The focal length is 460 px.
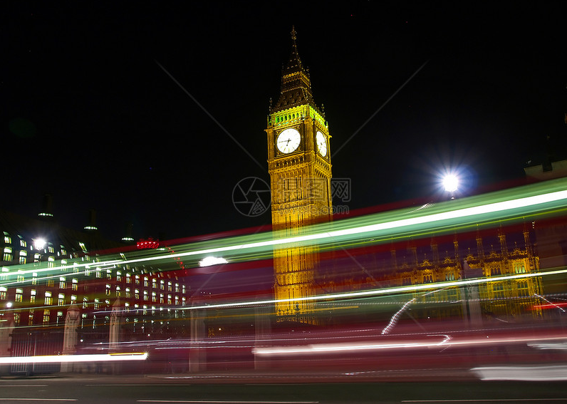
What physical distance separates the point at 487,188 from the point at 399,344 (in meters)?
5.28

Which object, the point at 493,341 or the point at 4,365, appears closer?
the point at 493,341

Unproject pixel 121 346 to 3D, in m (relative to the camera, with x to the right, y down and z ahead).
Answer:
(-5.87, 5.24, 16.87)

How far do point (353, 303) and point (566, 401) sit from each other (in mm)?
9256

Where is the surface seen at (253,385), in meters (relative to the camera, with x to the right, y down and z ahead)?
(-0.69, 4.33, 10.92)

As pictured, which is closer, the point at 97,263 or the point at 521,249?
the point at 97,263

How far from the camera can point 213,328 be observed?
17681 mm

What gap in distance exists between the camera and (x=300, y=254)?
24610mm

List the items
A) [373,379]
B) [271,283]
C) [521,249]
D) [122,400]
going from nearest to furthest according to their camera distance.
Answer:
1. [122,400]
2. [373,379]
3. [271,283]
4. [521,249]

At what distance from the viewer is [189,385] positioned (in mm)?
11403

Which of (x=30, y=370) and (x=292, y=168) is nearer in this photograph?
(x=30, y=370)

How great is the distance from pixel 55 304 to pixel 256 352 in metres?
8.37

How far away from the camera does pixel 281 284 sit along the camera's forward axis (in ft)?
196

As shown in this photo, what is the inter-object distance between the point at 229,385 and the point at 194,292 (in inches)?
225

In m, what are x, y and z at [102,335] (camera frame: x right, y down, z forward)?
(-7.10, 5.24, 18.33)

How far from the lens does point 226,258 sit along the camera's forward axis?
49.9ft

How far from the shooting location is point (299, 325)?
19121 mm

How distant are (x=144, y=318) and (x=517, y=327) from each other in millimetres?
12797

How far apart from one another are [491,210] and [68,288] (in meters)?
15.3

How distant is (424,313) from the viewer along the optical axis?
2058 cm

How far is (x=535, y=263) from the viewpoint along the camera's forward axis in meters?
45.3

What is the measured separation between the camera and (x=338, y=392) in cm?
918

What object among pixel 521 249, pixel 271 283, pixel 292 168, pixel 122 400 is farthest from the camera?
pixel 292 168
